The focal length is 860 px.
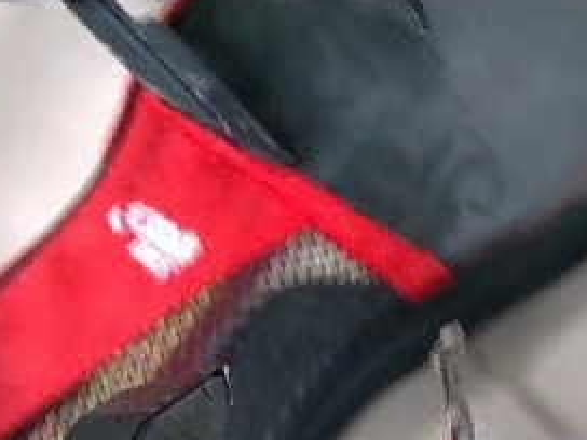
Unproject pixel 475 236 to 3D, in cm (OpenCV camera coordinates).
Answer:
(4.5, 0.4, 21.0)

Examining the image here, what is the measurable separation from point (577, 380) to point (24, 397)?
154 mm

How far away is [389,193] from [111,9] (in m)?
0.08

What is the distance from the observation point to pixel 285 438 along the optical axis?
0.21 metres

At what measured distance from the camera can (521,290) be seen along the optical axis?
0.681 ft

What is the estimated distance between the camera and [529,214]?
207mm

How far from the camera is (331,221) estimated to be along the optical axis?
22.4 centimetres

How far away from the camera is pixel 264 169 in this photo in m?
0.23

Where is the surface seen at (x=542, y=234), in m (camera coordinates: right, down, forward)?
(0.061, 0.003, 0.205)

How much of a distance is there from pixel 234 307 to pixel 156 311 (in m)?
0.03

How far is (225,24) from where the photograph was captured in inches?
10.58

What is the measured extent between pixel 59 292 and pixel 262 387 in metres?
0.08

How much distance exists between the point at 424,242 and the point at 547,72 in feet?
0.19

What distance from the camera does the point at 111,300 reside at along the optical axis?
25.0 cm

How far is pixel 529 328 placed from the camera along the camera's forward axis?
8.19 inches

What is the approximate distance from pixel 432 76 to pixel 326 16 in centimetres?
4.0

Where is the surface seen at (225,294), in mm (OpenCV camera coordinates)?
(-18, 20, 233)

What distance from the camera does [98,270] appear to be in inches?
10.13
